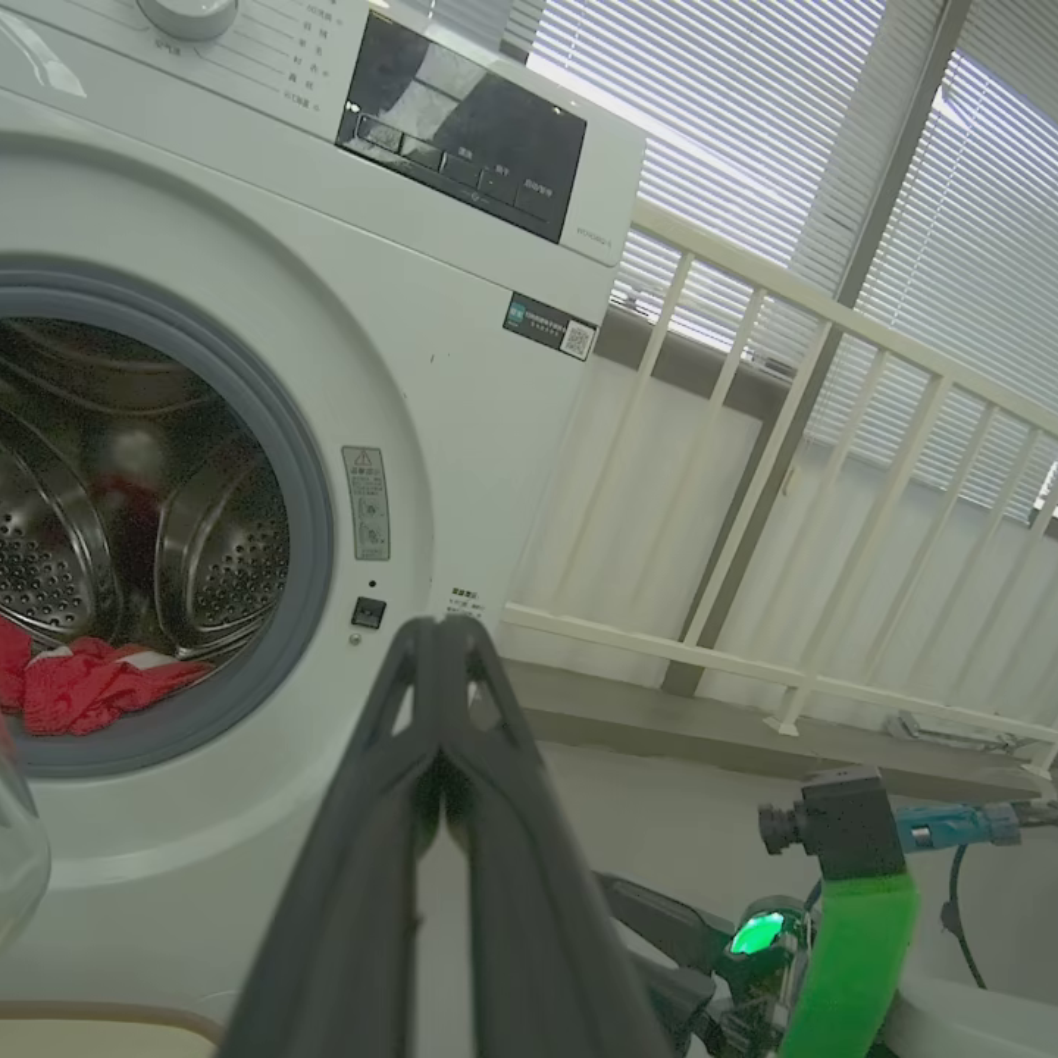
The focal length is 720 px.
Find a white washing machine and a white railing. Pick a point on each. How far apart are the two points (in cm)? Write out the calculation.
White washing machine: pixel (282, 193), depth ≈ 39.4 cm
White railing: pixel (982, 651), depth ≈ 185.2 cm
Difference in the image plane ≈ 152.9 cm
Depth difference = 185.2 − 39.4 = 145.8 cm
Distance = √(difference in the image plane² + depth difference²) = √(152.9² + 145.8²) = 211.3 cm
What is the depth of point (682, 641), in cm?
163.2
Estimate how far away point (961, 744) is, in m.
1.946
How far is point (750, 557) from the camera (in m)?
1.625
